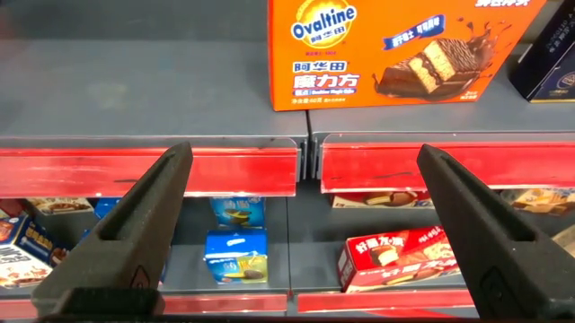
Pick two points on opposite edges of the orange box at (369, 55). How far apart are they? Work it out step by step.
True size ≈ 17.5 cm
Edge pixels: (269, 55), (507, 55)
Apparent size = 507 − 269 = 238 px
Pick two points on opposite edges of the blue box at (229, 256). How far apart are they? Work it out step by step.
True size ≈ 9.4 cm
Edge pixels: (204, 257), (266, 255)
Apparent size = √((266 − 204)² + (257 − 255)²) = 62 px
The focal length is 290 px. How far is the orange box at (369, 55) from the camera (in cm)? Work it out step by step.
Depth = focal length × true size / apparent size = 290 × 17.5 / 238 = 21.3 cm
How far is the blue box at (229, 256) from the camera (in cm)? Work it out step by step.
Depth = focal length × true size / apparent size = 290 × 9.4 / 62 = 44.0 cm
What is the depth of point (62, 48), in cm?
29.4
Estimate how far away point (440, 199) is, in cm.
10.7
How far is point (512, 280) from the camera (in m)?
0.07
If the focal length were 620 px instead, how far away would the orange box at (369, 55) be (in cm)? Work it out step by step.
Depth = focal length × true size / apparent size = 620 × 17.5 / 238 = 45.6 cm
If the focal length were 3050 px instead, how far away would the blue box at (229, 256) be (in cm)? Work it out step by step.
Depth = focal length × true size / apparent size = 3050 × 9.4 / 62 = 462.4 cm
